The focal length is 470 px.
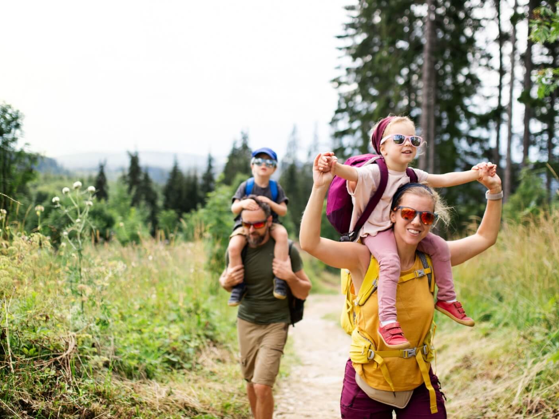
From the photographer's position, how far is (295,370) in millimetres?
6773

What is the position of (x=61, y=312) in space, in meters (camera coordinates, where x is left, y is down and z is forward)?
(1.77, 0.83, 3.87)

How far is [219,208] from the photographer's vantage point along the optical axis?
429 inches

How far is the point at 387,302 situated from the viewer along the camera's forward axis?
230cm

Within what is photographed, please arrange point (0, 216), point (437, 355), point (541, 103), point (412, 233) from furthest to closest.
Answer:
point (541, 103) → point (437, 355) → point (0, 216) → point (412, 233)

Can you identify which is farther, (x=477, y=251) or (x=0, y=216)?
(x=0, y=216)

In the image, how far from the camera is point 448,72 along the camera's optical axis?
19.3 meters

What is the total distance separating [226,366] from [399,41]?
17.8 metres

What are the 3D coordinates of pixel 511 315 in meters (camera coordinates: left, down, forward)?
(-2.88, 1.31, 5.76)

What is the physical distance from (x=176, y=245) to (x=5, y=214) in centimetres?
419

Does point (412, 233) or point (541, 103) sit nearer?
point (412, 233)

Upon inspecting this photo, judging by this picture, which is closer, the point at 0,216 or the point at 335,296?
the point at 0,216

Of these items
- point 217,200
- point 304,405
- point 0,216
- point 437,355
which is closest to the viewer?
point 0,216

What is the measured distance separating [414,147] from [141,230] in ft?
19.9

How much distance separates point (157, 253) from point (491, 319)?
4857 millimetres

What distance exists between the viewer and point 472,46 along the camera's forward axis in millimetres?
19892

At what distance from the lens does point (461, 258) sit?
2707 mm

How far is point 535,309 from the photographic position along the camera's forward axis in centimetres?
499

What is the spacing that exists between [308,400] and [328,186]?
3933 mm

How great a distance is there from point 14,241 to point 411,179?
118 inches

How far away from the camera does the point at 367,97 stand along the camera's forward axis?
22884mm

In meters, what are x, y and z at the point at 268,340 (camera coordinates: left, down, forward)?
(0.09, 1.15, 4.11)

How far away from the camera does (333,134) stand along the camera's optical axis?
86.4 feet
